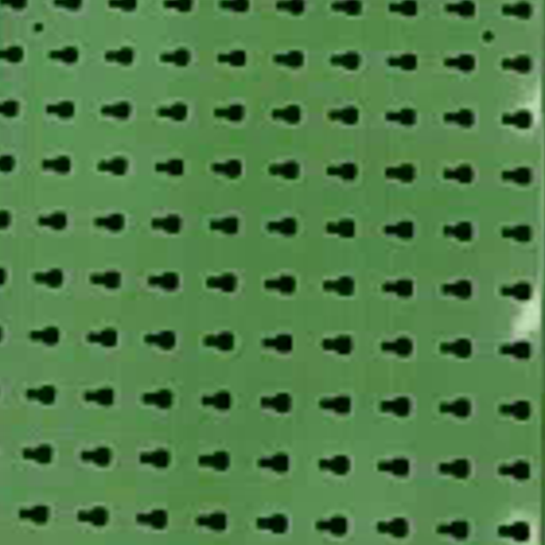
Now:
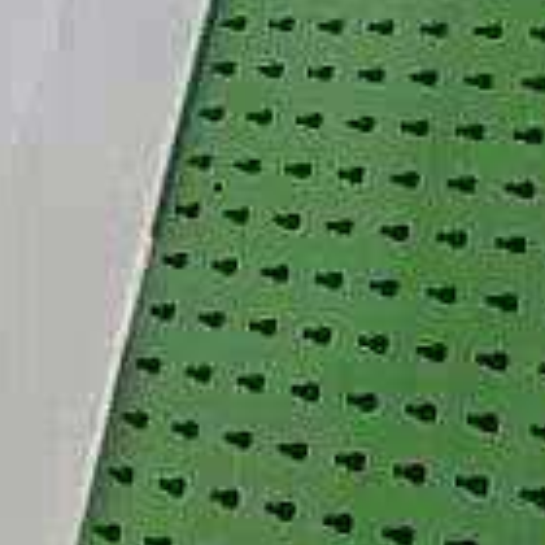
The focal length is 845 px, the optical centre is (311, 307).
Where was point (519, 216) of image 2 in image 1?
[347, 33]
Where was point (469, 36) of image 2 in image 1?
out of view
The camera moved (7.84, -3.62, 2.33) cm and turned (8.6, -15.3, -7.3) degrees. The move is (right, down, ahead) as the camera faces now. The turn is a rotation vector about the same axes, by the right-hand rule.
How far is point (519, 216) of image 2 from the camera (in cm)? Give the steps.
Same point in image 1: (347, 33)
Lens distortion: small
Corrected for the turn = (347, 33) rotated by (-8.6, 15.3, 7.3) degrees = (603, 179)
Parallax in x = 603 - 519 = 84 px
Pixels from centre = 603 - 311 = 292 px
Depth = (focal length * move right - pixels from centre * move ahead) / parallax = (845 * 7.84 - 292 * 2.33) / 84 = (6624.8 - 680.36) / 84 = 5944.44 / 84 = 70.8 cm
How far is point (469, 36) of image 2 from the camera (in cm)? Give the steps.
Same point in image 1: out of view, so can't triangulate
Estimated depth ≈ 76.6 cm
